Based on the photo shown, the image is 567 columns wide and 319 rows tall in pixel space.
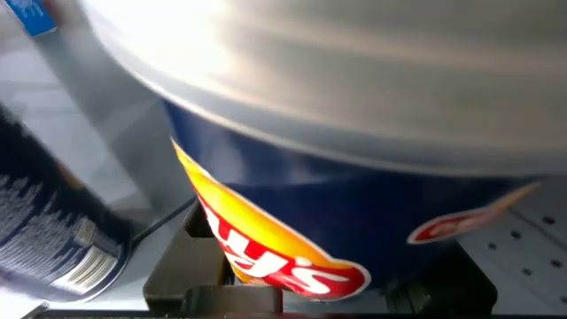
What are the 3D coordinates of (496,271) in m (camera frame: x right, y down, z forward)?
(0.155, 0.082, 0.206)

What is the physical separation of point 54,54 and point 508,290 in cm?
51.2

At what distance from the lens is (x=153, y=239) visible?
22.2 cm

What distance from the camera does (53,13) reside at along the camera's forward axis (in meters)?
0.40

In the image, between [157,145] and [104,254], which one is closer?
[104,254]

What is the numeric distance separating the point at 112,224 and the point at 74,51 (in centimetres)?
27.4

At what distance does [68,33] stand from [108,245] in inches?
13.06

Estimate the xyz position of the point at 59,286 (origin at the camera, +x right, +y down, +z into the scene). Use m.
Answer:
(-0.127, 0.074, 0.164)

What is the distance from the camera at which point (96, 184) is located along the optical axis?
0.25 meters

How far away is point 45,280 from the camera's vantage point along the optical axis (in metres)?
0.15

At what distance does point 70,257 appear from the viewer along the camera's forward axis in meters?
0.16

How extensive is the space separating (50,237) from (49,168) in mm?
34

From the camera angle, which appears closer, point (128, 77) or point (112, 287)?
point (112, 287)

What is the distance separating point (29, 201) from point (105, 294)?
10.6cm

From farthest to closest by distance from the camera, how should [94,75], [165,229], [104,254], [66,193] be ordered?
[94,75] → [165,229] → [104,254] → [66,193]

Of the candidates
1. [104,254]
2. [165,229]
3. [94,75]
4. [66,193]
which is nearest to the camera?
[66,193]

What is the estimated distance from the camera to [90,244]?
0.554ft

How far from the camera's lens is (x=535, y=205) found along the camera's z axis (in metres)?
0.17

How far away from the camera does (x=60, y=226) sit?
0.14 m

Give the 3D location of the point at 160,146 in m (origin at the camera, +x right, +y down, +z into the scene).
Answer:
(-0.115, -0.010, 0.274)

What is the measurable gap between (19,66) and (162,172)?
0.785 ft

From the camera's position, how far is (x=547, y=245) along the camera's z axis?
0.17 metres

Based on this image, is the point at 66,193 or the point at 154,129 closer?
the point at 66,193
